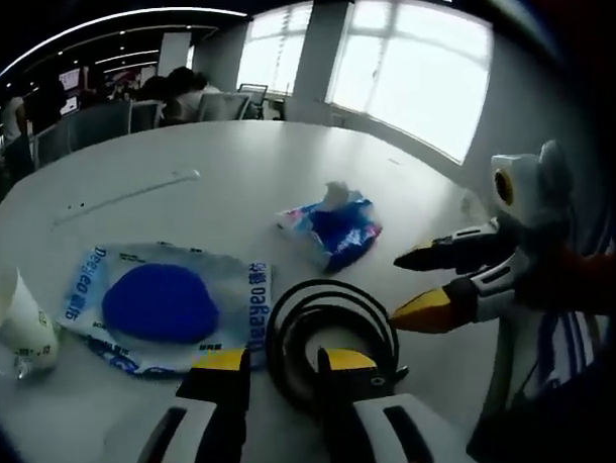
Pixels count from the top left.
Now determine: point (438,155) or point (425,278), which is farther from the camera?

point (438,155)

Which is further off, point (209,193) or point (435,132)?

point (435,132)

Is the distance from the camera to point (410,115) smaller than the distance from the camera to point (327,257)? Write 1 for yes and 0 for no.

0

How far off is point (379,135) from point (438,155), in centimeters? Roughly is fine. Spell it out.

sixty-six centimetres

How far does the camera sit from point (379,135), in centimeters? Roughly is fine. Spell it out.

two hundred one centimetres

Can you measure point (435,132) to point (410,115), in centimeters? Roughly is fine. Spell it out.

thirty-one centimetres

